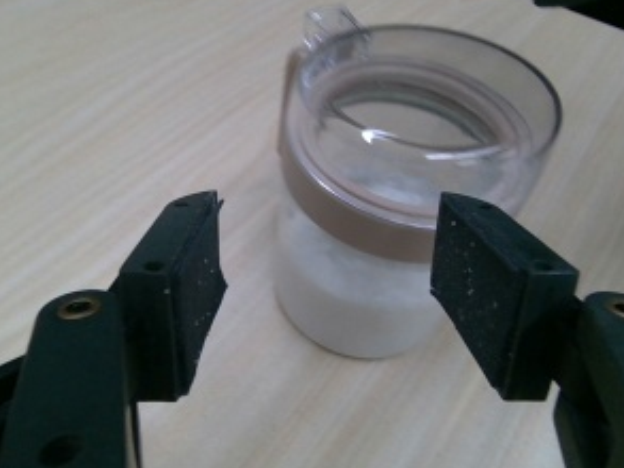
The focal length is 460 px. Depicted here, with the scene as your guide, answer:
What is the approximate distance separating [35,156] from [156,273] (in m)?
0.219

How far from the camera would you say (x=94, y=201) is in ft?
0.759

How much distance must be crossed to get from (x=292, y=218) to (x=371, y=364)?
7.7cm

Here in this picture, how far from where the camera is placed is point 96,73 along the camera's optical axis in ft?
0.967

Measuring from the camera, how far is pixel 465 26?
0.376 meters

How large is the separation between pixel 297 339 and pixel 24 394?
0.149m

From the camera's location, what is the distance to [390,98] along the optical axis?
0.171 metres

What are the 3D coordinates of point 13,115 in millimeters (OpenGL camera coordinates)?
(-175, 69, -263)

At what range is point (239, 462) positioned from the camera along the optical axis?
16.7 cm

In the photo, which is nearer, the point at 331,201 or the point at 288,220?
the point at 331,201

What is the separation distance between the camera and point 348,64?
16.4cm

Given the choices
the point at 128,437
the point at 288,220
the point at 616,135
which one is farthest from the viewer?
the point at 616,135

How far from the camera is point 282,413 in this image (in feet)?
0.588

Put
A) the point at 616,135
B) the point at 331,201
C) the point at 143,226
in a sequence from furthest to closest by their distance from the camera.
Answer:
the point at 616,135
the point at 143,226
the point at 331,201

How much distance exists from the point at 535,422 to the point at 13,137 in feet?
0.970

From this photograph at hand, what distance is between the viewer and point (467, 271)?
93mm

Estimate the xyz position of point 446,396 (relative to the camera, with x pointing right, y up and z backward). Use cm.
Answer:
(5.4, -6.6, -19.0)

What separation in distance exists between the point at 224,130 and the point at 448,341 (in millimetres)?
170

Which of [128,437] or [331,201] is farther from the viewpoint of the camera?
[331,201]

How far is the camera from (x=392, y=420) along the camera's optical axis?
182mm

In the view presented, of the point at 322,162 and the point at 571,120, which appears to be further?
the point at 571,120

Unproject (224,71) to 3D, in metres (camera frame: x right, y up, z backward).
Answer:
(-0.059, 0.110, -0.309)

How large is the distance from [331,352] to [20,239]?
15.5 centimetres
